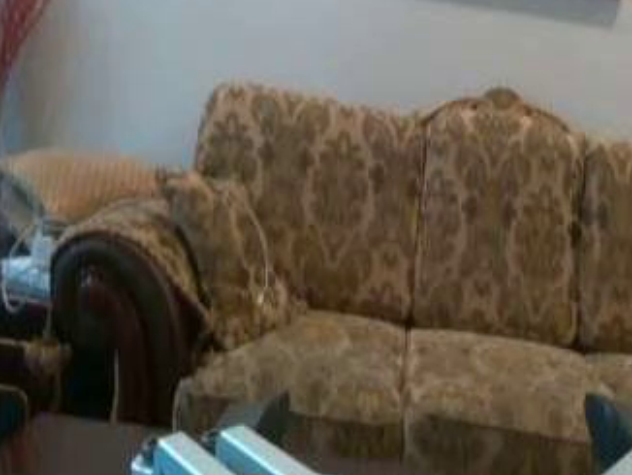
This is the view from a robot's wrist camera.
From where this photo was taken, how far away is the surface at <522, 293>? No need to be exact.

1.92 meters.

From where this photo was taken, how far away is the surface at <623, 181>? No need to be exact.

1.90 meters.

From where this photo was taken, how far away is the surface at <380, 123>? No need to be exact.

2.05 meters.

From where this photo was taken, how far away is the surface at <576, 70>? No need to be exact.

2.17 meters.

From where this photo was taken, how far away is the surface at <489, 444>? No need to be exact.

1.38 meters.

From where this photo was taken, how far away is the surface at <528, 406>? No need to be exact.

1.41 meters.

